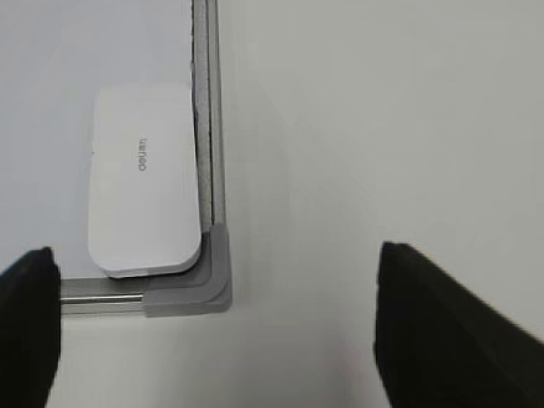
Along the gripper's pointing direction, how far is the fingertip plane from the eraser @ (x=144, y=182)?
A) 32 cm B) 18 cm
B

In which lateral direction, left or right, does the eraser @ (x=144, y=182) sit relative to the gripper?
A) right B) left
B

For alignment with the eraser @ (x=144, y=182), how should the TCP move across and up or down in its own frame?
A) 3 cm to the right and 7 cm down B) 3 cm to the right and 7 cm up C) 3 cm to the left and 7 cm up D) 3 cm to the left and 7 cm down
D

